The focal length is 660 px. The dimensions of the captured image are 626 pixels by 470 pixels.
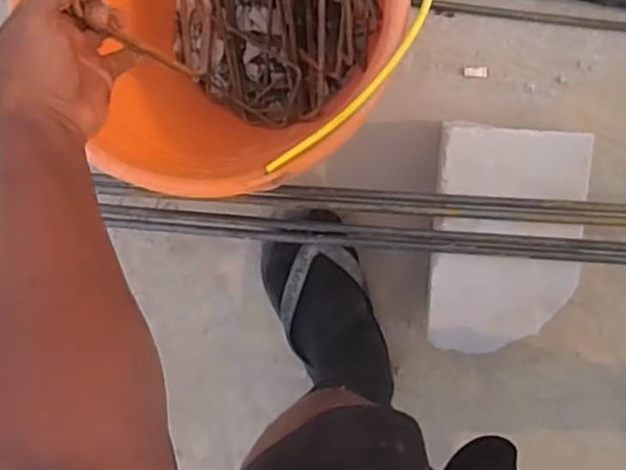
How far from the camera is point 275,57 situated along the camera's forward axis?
709mm

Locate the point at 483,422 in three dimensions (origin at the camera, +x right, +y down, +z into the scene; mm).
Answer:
(197, 213, 760)

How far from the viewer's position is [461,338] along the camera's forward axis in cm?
65.0

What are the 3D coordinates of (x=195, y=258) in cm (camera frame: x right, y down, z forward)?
(-13.9, 2.5, 81.3)

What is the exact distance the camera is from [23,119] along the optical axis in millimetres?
420

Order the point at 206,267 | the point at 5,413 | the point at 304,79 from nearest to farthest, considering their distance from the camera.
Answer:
1. the point at 5,413
2. the point at 304,79
3. the point at 206,267

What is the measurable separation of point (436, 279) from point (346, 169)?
184 millimetres

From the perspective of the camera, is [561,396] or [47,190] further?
[561,396]

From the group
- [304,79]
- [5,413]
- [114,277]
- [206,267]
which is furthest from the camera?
[206,267]

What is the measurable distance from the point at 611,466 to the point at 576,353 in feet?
0.457

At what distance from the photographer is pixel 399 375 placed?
767 millimetres

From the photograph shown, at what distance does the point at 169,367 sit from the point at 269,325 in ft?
0.425

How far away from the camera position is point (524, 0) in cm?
69.6

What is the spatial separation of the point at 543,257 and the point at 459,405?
22.8 cm

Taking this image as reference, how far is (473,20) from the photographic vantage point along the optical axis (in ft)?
2.319

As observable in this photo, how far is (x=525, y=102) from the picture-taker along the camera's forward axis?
0.700 m

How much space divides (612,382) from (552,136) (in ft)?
1.062

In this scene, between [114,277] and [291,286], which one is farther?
[291,286]

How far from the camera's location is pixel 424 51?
719mm

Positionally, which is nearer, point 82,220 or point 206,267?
point 82,220

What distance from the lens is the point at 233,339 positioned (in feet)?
2.690

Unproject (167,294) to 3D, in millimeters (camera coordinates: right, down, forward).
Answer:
(-172, 68, 818)

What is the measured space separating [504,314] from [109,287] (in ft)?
1.295
